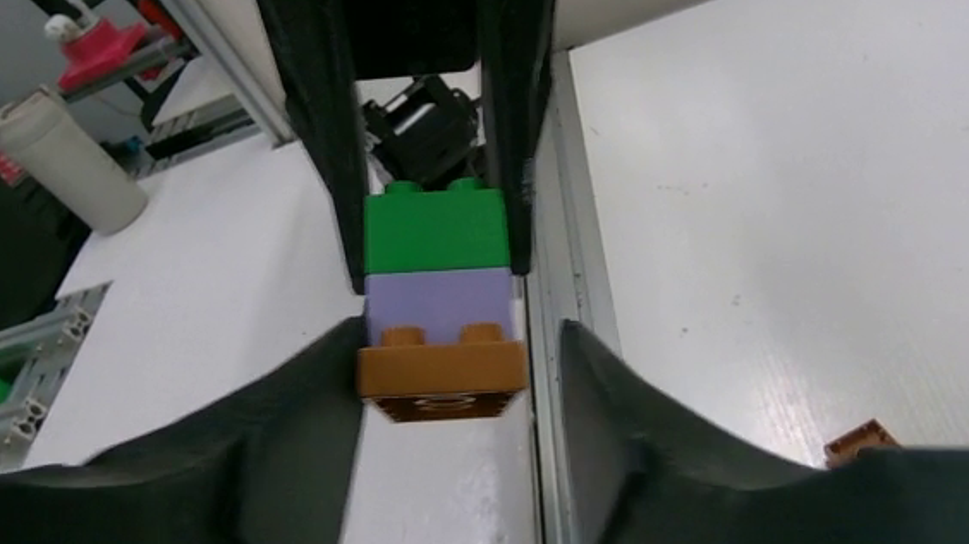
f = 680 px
> is the gripper on target to within 2.1 cm relative to the purple lego near [437, 302]?
A: Yes B: No
A: Yes
> If the gripper's fingertips can go 4.2 cm, is the orange-brown lego near [468, 380] too far away to reach in a straight line?
A: Yes B: No
B: No
> Quick check: is the hand left or right of the green lego near [418, 230] in the frame?
A: left B: right
B: right
> can you tell me if the green lego near [418, 230] is down or up from the orange-brown lego near [468, 380] in the picture?
A: up B: down
A: up
